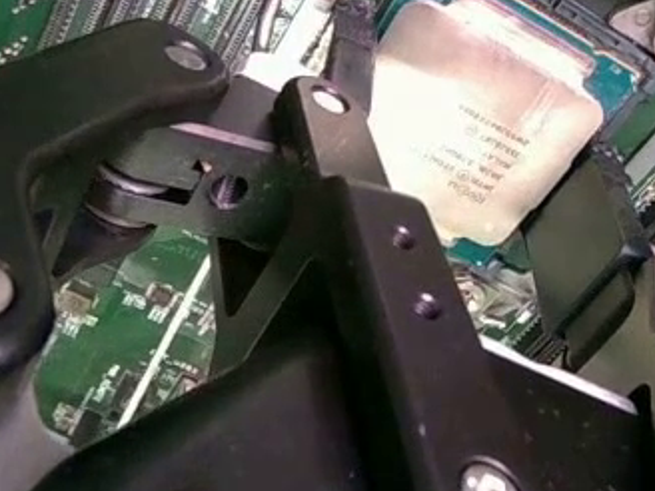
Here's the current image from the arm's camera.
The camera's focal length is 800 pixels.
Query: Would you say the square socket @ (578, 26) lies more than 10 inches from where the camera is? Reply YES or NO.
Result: NO
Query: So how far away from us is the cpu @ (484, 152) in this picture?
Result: Around 5.6 inches
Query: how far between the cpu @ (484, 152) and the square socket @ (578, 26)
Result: Around 1.1 inches
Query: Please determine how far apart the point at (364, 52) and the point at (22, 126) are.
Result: Around 2.3 inches
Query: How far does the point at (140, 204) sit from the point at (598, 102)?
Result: Around 3.1 inches
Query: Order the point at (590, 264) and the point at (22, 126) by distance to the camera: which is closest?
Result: The point at (22, 126)
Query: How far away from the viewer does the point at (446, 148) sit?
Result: Around 5.6 inches
